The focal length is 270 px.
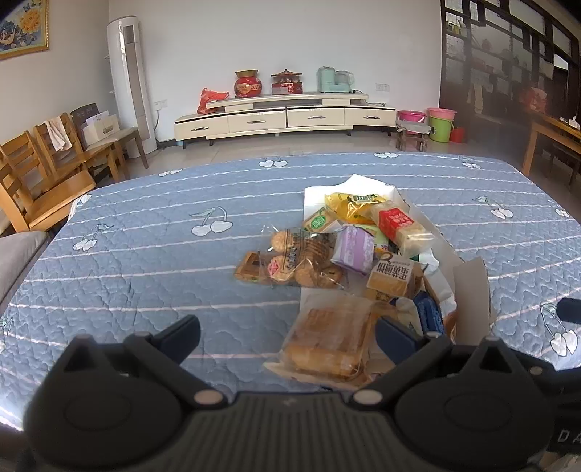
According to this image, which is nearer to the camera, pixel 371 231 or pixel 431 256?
pixel 431 256

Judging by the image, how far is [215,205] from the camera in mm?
436

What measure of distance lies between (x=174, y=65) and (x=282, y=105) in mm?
1123

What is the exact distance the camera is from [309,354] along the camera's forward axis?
18.8 centimetres

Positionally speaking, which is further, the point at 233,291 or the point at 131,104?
the point at 131,104

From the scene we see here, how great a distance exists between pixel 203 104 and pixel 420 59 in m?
2.16

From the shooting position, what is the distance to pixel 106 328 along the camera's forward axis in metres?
0.25

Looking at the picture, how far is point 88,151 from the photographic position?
1.41 m

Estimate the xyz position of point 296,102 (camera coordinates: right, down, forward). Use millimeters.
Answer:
(64, -1404, 2171)

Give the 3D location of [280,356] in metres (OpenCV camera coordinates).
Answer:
(-0.007, 0.079, 0.212)

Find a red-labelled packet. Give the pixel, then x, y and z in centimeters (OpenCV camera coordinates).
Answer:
(398, 225), at (11.8, -3.7, 28.0)

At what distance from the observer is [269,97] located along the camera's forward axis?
206.0 centimetres

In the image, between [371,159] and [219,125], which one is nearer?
[371,159]

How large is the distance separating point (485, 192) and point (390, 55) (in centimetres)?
236.8

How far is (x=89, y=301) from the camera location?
281mm

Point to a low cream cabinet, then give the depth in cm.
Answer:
(283, 117), 218.8 cm

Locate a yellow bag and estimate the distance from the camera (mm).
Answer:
(350, 206), 339 mm

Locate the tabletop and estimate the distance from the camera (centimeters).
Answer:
(145, 254), 34.7 centimeters

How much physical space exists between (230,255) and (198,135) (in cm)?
234.2

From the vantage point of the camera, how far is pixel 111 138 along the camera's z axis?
5.111 feet

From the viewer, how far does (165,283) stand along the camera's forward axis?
299mm

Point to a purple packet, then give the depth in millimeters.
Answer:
(354, 248), 259 millimeters
